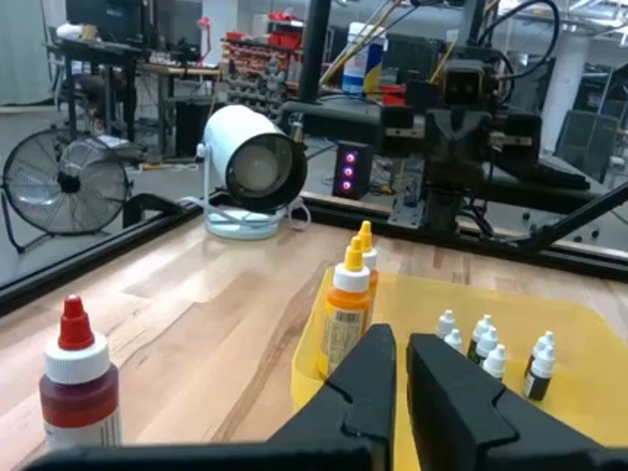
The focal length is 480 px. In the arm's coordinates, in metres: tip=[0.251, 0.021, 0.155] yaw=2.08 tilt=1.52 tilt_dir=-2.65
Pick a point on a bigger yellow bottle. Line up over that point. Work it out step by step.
Bigger yellow bottle: at (347, 296)
Where the gripper would land: below the picture
Gap right in the picture ≈ -0.007 m
Gap up in the picture ≈ 0.230 m
Picture right, in the arm's axes = (cos(yaw), sin(yaw)) = (cos(2.08), sin(2.08)) = (-0.487, 0.873)
Picture up, in the arm's axes = (-sin(yaw), cos(yaw)) = (-0.873, -0.487)
Move = gap right × picture right + gap up × picture up = -0.007 × (-0.487, 0.873) + 0.230 × (-0.873, -0.487) = (-0.197, -0.118) m
Goal = tip + move = (0.251, 0.021) + (-0.197, -0.118) = (0.054, -0.097) m
Length of the move = √((-0.197)² + (-0.118)²) = 0.230 m
Lined up to begin with (within 0.02 m)? 0.230 ≥ 0.02, so no
